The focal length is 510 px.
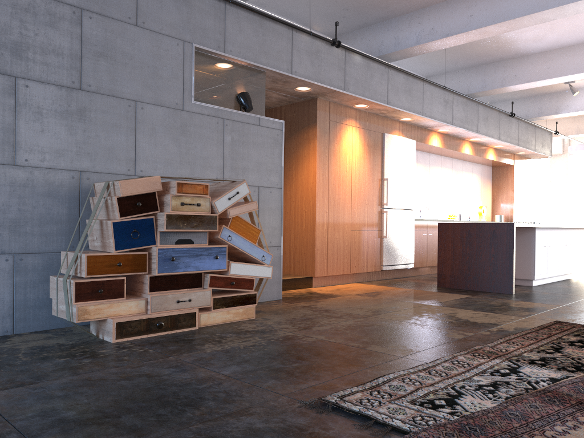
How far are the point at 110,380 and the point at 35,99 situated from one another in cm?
252

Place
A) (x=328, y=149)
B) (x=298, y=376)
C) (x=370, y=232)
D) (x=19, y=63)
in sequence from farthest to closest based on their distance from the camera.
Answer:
1. (x=370, y=232)
2. (x=328, y=149)
3. (x=19, y=63)
4. (x=298, y=376)

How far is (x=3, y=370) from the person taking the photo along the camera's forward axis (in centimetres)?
300

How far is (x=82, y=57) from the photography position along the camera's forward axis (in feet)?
14.2

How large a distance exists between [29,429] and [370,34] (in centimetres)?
709

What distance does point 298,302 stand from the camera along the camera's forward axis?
5.83 metres

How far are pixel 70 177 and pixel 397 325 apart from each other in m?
3.11

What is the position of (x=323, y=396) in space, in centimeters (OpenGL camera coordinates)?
(5, -86, -262)

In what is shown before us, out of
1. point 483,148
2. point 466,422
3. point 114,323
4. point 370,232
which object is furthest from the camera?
point 483,148

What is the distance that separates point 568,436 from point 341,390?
1054 mm

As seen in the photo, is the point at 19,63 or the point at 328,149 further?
the point at 328,149

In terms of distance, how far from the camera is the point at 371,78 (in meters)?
7.31

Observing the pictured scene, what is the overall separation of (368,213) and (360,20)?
2.93 meters

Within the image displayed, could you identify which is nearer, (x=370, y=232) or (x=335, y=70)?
(x=335, y=70)

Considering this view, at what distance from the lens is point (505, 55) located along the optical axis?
29.5 feet

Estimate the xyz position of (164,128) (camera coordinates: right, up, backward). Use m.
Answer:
(-1.45, 0.99, -4.92)

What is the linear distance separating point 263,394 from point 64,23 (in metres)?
3.55

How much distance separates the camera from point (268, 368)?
3.12 m

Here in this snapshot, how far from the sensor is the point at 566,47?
8.51 m

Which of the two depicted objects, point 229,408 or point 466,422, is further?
point 229,408

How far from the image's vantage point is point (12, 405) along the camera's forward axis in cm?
242

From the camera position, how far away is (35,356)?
10.9ft

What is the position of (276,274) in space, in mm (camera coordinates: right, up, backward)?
(-436, -531, -6016)
